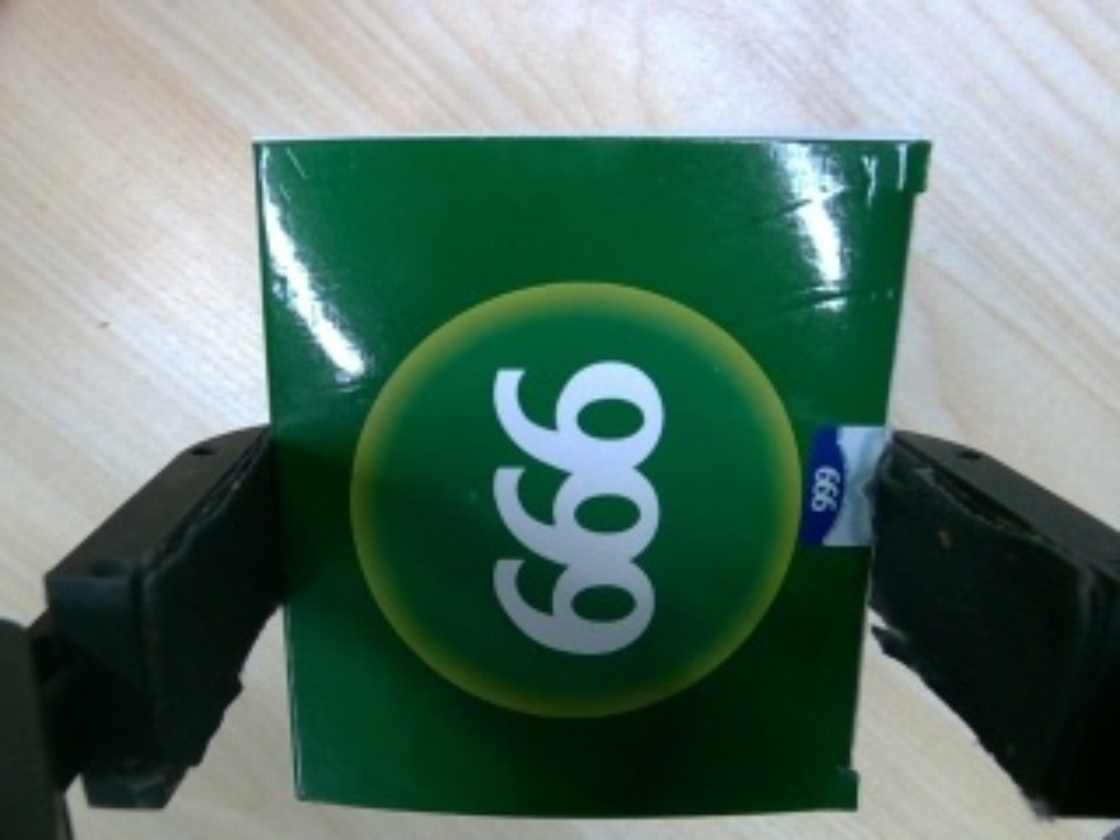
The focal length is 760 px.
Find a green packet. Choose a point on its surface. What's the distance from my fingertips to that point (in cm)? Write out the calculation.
Where the fingertips would meet: at (563, 464), depth ≈ 11.2 cm
Green packet: at (582, 316), depth ≈ 8.5 cm
Forward = object depth − fingertip depth = 8.5 − 11.2 = -2.7 cm
Right of the fingertips ≈ 0.0 cm
Down from the fingertips ≈ -1.8 cm
Distance = √(forward² + right² + down²) = √((-2.7)² + 0.0² + (-1.8)²) = 3.2 cm
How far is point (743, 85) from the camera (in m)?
0.15
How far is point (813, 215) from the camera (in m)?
0.08
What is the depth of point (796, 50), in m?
0.15
